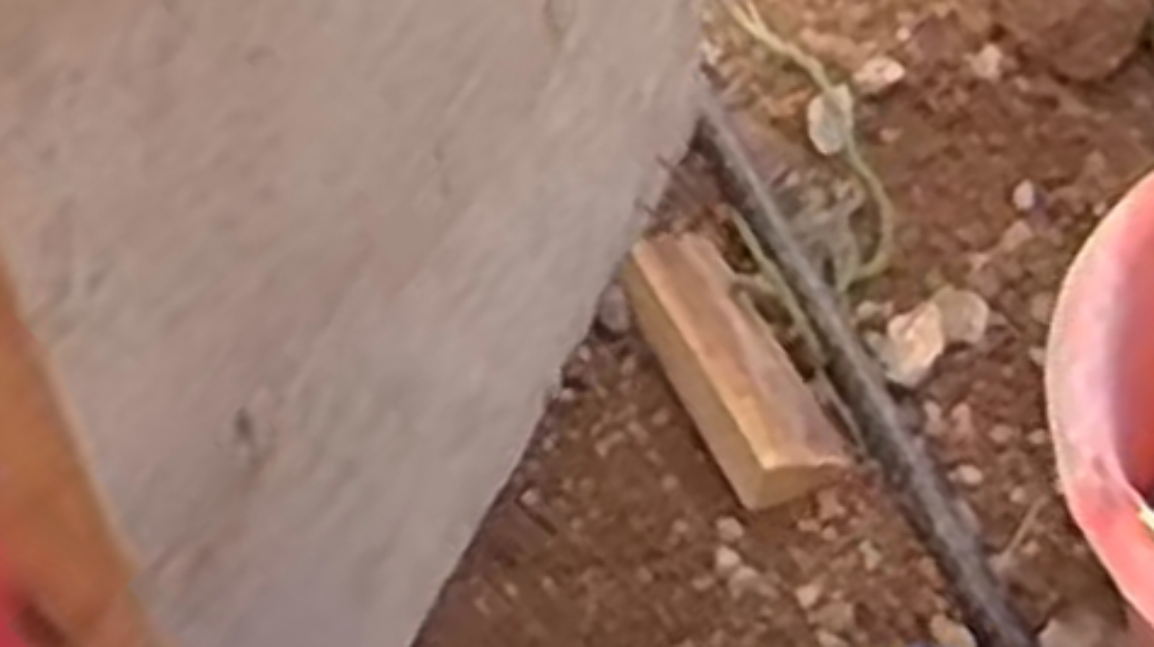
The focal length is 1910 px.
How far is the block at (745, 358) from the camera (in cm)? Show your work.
Edges: (649, 238), (807, 495)
Physical size ≈ 15.4 cm
Apparent size = √((807 - 649)² + (495 - 238)²) = 302 px
Depth = focal length · physical size / apparent size = 1910 · 15.4 / 302 = 97.4 cm
